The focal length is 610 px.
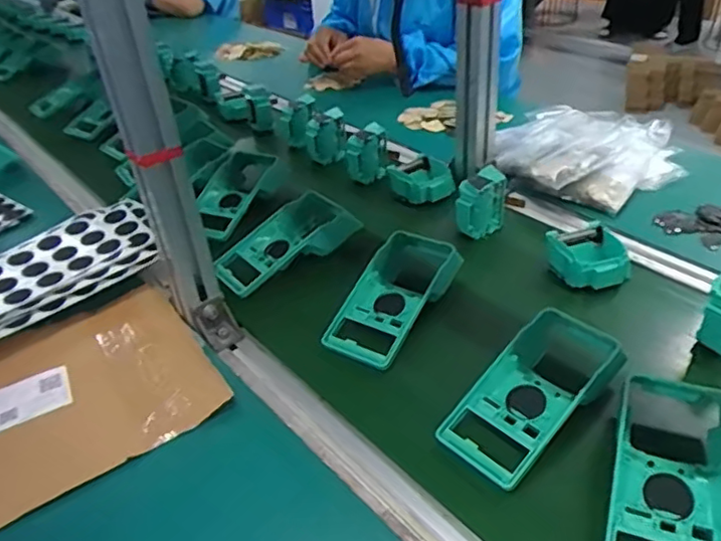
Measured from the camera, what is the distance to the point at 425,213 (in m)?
0.884

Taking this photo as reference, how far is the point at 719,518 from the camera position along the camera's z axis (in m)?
0.443

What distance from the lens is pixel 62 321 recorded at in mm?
684

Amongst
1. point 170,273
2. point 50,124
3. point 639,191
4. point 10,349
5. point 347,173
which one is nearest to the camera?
point 10,349

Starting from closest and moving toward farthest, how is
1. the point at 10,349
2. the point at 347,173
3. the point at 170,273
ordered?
the point at 10,349 → the point at 170,273 → the point at 347,173

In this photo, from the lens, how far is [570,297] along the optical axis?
0.695 m

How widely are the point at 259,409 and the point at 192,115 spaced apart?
789mm

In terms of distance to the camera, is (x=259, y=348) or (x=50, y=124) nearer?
(x=259, y=348)

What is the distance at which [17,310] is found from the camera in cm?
66.7

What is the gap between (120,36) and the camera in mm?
470

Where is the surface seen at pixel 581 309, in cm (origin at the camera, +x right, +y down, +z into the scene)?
(24.7, 4.3, 68.4)

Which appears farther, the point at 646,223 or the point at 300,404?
the point at 646,223

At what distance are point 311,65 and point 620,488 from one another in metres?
1.169

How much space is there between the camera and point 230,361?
2.101 feet

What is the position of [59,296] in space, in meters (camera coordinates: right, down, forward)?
(-0.337, 0.029, 0.686)

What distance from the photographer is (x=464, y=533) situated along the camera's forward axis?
1.574 feet

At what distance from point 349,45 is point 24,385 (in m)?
1.092

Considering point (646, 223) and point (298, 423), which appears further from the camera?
point (646, 223)

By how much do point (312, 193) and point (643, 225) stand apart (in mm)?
437

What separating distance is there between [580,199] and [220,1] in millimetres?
1964

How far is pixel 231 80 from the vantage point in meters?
1.375

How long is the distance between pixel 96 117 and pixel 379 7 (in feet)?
2.177

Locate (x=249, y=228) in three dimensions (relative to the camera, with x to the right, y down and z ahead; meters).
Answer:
(-0.145, -0.055, 0.803)
